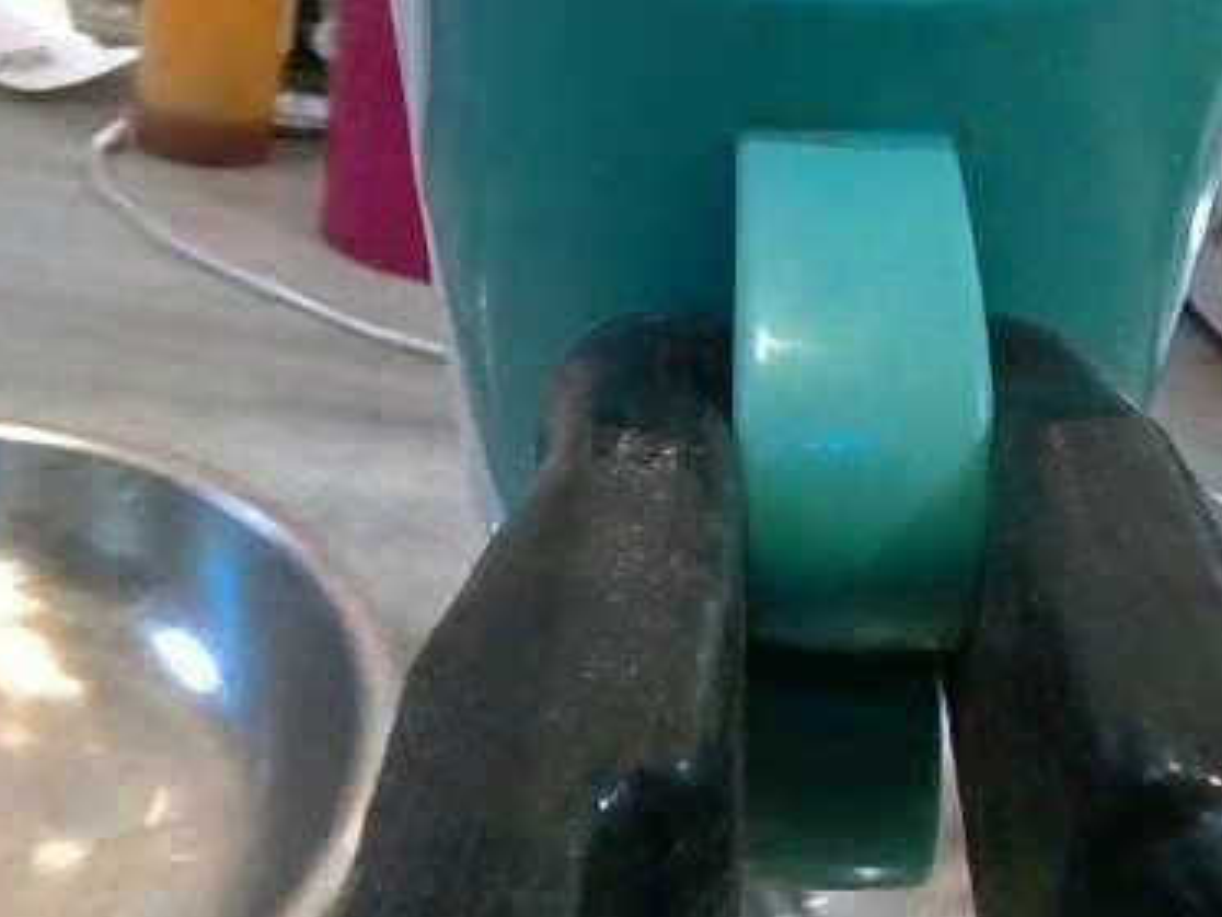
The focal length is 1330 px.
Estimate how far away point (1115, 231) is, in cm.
10.1
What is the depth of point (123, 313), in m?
0.373
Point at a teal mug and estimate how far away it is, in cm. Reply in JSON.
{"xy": [822, 31], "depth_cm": 8.3}
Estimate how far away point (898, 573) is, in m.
0.073
